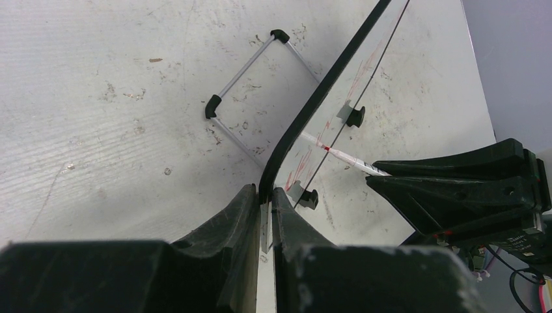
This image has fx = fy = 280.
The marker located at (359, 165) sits 16.4 cm from the gripper's fingertips.
